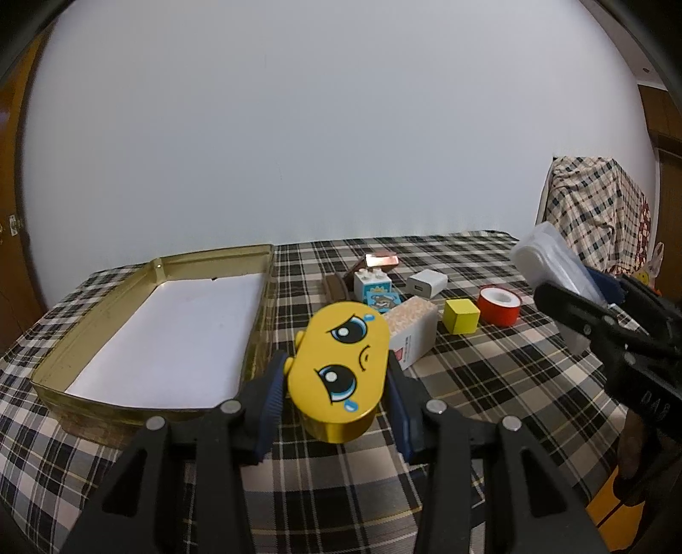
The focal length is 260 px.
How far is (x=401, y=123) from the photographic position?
46.3cm

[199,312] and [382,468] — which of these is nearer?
[382,468]

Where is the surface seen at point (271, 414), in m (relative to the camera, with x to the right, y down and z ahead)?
(-0.020, 0.039, 0.075)

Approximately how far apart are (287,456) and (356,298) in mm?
183

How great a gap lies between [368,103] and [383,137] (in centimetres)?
8.3

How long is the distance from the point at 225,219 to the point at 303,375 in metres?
0.48

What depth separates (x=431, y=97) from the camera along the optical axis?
441 millimetres

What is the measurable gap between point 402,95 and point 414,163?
163 millimetres

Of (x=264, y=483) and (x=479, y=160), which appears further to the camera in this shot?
(x=479, y=160)

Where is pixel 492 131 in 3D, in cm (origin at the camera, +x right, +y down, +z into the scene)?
(41.6, -41.9, 49.5)

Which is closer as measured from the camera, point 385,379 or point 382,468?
point 385,379

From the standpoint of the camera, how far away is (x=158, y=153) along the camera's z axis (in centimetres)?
39.0

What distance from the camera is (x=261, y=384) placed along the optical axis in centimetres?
8.2

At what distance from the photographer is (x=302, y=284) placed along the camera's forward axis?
0.34 meters

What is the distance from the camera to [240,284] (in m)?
0.34

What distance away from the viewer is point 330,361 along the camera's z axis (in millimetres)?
90

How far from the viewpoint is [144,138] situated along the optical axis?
1.199 feet

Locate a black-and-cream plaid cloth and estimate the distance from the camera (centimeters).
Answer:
(489, 383), 16.4 centimeters
